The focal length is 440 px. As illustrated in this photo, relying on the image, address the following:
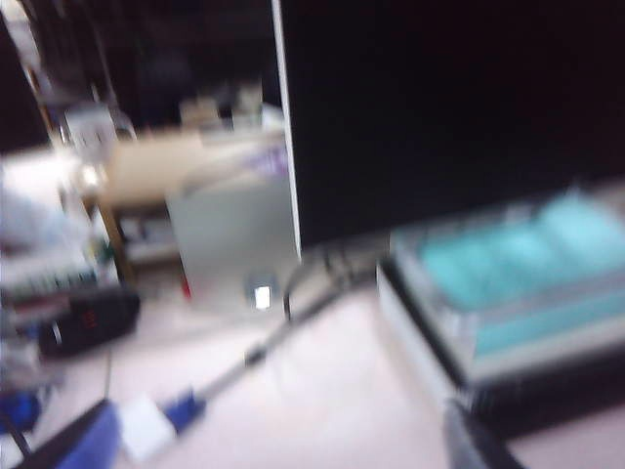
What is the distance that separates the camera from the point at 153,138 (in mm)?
682

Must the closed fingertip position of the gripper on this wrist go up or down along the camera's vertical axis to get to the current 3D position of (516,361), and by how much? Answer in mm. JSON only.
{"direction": "down", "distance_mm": 76}

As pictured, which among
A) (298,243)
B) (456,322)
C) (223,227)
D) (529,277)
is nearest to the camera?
(298,243)

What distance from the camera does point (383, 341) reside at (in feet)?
1.69

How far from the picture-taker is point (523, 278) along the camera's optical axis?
0.44 meters

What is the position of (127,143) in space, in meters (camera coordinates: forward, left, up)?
(0.667, 0.289, 0.139)

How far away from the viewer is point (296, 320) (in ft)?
1.78

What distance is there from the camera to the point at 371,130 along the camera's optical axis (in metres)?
0.31

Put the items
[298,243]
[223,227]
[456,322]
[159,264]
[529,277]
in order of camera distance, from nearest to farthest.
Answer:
[298,243] → [456,322] → [529,277] → [223,227] → [159,264]

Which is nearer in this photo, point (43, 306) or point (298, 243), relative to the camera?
point (298, 243)

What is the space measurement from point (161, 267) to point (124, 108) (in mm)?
211

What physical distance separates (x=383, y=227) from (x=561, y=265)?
220 millimetres

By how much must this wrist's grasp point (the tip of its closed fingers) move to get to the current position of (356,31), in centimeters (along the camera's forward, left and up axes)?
(18.0, -3.2, 16.4)

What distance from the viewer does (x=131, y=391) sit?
0.47m

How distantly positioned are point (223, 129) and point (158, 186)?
184mm

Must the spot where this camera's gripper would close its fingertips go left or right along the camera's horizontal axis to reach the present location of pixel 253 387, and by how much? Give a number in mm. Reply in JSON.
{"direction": "left", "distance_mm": 62}

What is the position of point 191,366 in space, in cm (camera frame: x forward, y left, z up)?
(49.1, 14.2, -14.5)

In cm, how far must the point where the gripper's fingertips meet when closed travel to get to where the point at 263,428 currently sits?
36.7

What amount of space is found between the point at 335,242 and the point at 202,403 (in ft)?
0.74

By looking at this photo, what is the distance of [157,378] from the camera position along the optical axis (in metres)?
0.48

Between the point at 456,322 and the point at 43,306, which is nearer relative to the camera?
the point at 456,322

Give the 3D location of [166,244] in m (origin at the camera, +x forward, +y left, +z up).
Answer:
(0.571, 0.198, -0.012)

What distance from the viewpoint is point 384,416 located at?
434 mm

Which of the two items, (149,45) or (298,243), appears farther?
(149,45)

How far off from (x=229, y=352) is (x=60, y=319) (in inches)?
7.71

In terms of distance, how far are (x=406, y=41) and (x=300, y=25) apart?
0.07 m

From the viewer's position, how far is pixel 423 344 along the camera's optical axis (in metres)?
0.45
